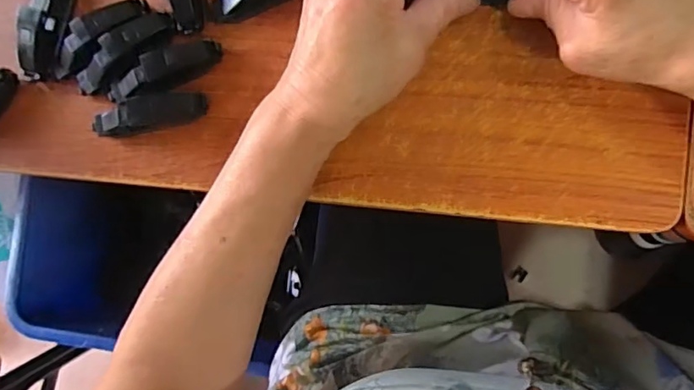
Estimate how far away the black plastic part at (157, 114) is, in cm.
35.1
